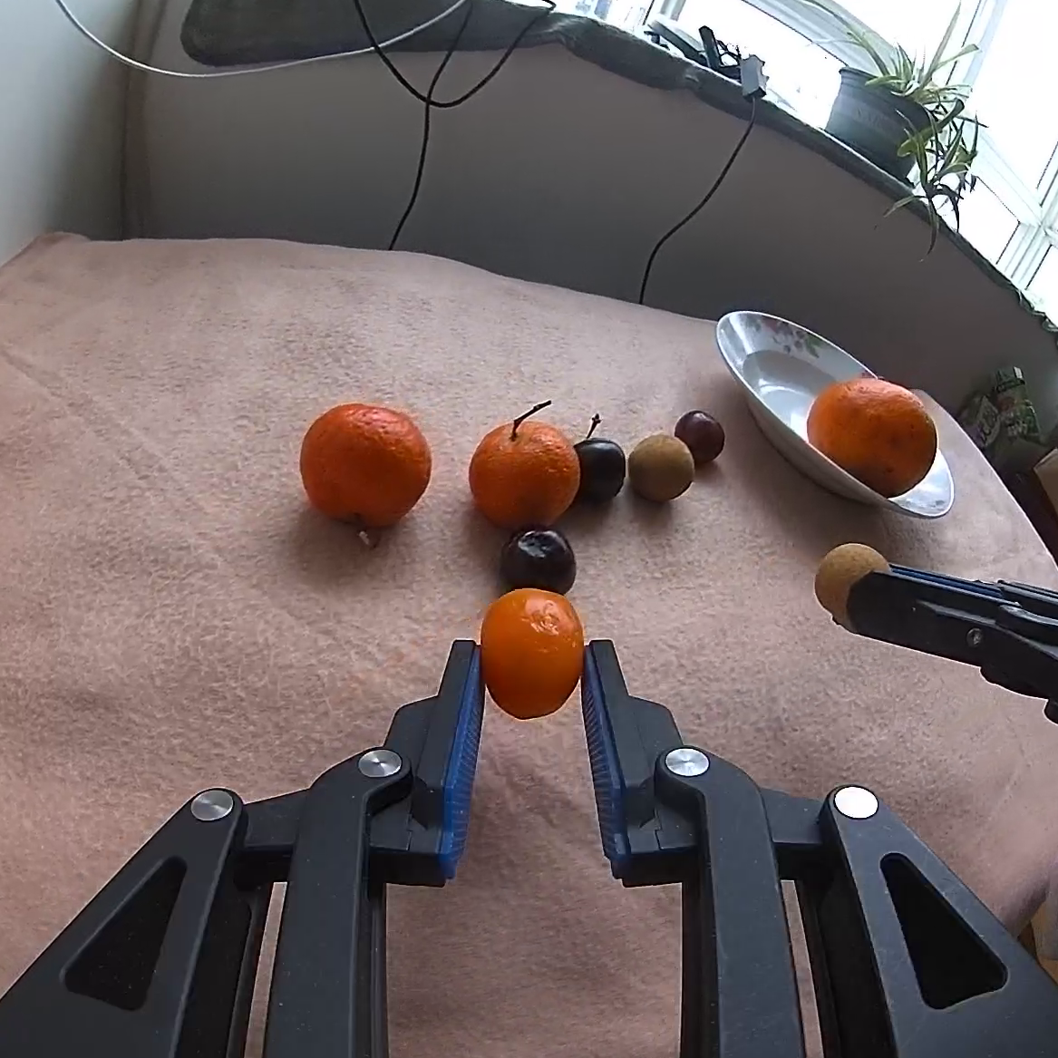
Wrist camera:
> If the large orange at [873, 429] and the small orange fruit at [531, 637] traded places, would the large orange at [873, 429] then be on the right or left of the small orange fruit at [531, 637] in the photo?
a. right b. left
b. left
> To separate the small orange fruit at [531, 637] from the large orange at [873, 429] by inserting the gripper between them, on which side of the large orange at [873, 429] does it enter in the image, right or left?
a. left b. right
a. left
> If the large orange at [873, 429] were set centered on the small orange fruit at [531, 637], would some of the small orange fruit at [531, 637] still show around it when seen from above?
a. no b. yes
a. no
